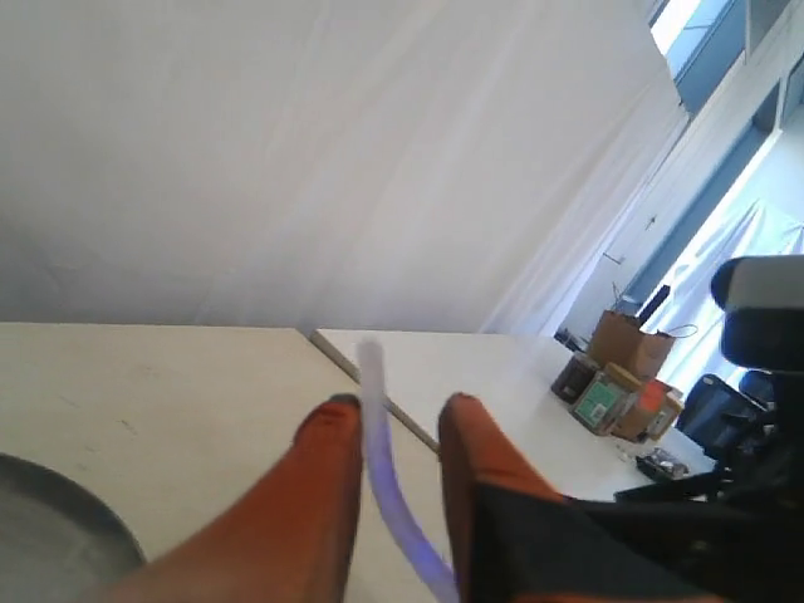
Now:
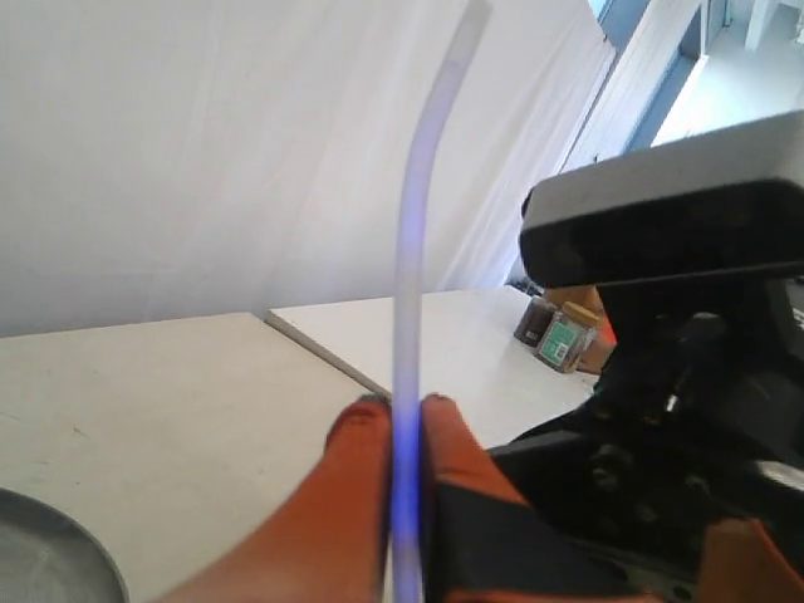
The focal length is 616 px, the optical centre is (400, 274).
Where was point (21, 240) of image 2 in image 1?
[98, 234]
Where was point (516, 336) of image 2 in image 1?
[553, 389]
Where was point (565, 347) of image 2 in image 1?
[603, 408]
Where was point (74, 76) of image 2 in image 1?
[170, 87]
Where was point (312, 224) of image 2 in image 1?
[366, 251]
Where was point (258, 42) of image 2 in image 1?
[342, 73]
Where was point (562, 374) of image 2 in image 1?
[596, 436]
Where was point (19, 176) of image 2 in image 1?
[106, 174]
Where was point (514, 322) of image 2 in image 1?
[553, 375]
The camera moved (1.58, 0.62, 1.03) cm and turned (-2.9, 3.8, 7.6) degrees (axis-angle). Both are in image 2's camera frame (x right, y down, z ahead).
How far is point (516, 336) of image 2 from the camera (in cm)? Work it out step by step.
In image 1: (553, 389)
Lens distortion: small
Without the rotation = (553, 389) rotated by (2.9, -3.8, -7.6) degrees = (521, 338)
Disparity in x = 521 - 516 = 5 px, too small to triangulate
Depth by eye ≈ 189.0 cm
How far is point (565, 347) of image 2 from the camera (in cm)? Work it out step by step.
In image 1: (603, 408)
Lens distortion: small
Without the rotation = (603, 408) rotated by (2.9, -3.8, -7.6) degrees = (571, 349)
Disparity in x = 571 - 565 = 6 px, too small to triangulate
Depth by eye ≈ 170.7 cm
